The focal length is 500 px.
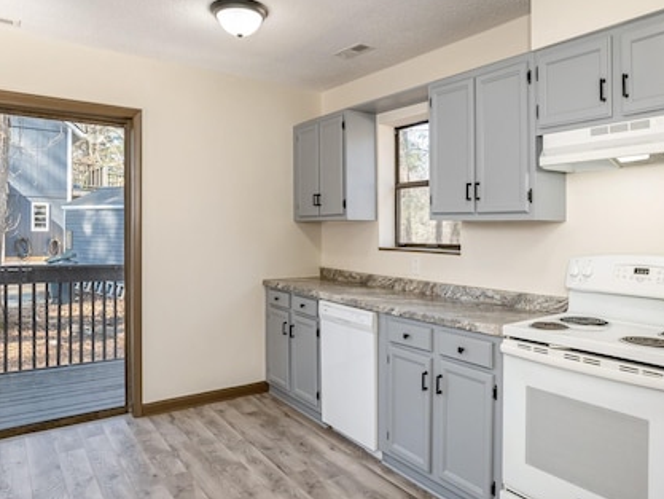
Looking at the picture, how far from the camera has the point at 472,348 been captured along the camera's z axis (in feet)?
8.07

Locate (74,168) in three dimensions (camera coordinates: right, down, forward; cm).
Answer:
(-188, -60, 377)

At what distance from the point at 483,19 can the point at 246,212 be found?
2.40 metres

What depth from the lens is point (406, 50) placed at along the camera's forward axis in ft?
11.8

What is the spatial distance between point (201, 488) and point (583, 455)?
197 cm

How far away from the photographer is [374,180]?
4055mm

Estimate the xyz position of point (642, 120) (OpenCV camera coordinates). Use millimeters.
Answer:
(1302, -541, 2042)

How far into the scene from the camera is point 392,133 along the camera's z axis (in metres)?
4.09

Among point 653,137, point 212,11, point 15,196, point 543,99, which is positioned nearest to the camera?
point 653,137

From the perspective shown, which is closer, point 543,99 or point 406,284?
point 543,99

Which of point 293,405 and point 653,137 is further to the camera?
point 293,405

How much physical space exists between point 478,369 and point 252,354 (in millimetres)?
2448

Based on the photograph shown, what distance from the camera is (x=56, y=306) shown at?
3995 mm

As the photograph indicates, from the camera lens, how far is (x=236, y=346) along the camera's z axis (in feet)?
14.2

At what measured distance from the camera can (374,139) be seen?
403cm

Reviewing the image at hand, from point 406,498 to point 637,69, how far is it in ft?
7.72

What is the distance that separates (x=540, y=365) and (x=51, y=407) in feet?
11.5

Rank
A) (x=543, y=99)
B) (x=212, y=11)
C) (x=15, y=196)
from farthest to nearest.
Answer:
(x=15, y=196), (x=212, y=11), (x=543, y=99)

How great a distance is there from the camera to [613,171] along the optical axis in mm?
2454

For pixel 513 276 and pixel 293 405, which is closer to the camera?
pixel 513 276

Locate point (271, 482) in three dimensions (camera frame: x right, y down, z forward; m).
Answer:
(-0.33, 1.30, 2.89)

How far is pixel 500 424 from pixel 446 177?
141 cm

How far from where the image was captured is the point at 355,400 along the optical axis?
10.7 ft
